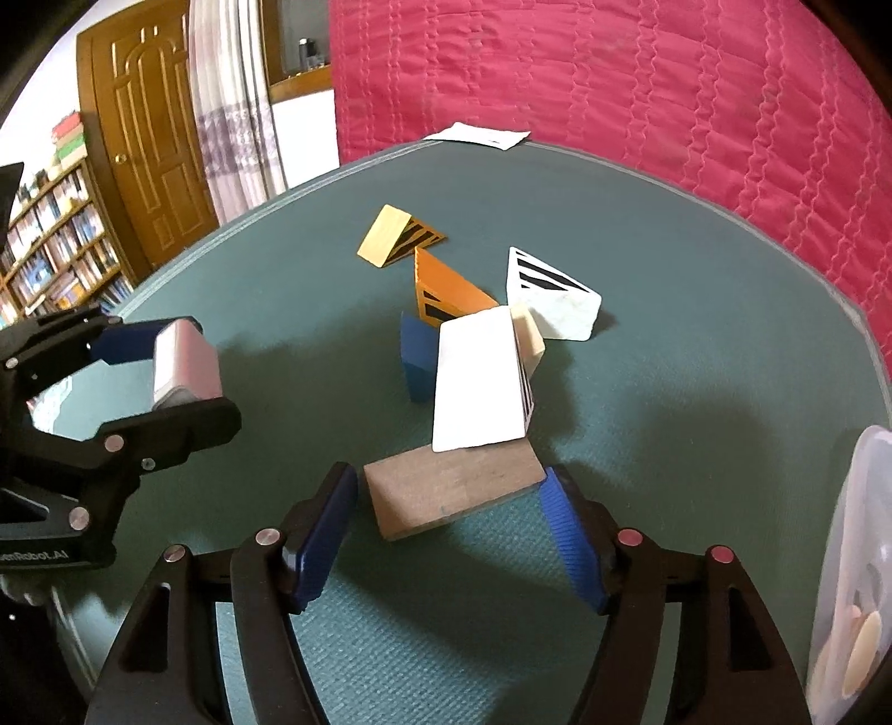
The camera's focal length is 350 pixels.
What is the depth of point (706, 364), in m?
0.157
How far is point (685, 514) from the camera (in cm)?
10.8
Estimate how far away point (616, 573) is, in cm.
6.3
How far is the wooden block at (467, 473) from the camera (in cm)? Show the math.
True size ≈ 5.9 cm
Edges: (373, 505), (533, 452)
Size in the image = √((533 − 373)² + (505 − 452)²) = 169 px
Depth = focal length × true size ÷ size in the image = 350 × 5.9 ÷ 169 = 12.2 cm
